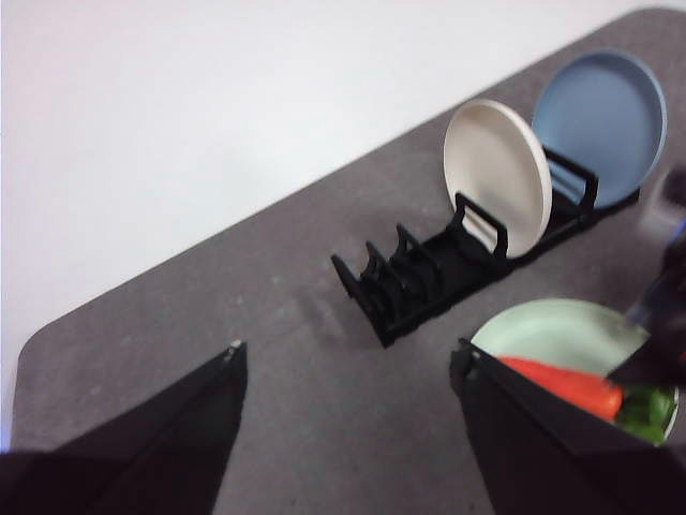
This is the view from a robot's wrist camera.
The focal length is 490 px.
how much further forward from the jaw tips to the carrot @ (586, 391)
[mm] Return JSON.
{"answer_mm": 264}
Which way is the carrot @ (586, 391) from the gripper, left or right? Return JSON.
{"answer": "right"}
